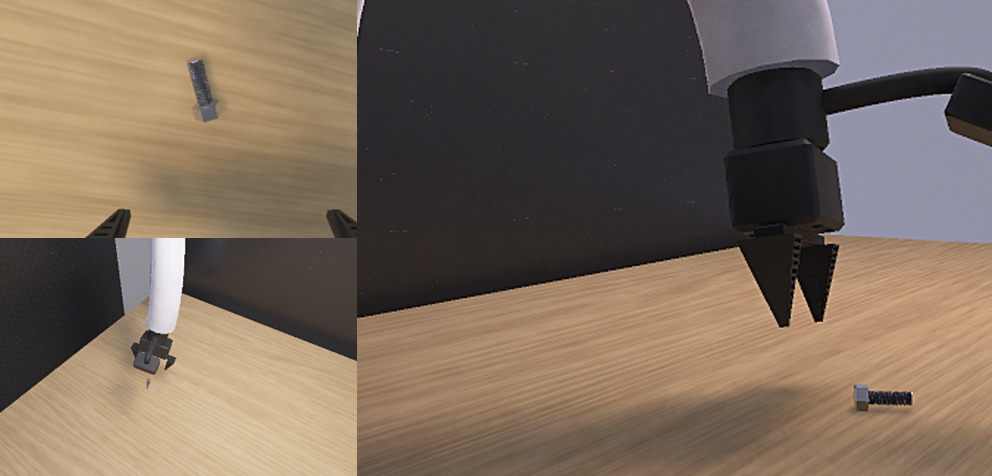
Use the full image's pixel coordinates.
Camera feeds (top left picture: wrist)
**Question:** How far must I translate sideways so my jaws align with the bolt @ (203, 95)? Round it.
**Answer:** left by 0.01 m

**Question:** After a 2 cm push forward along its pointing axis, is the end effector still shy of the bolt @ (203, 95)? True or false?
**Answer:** true

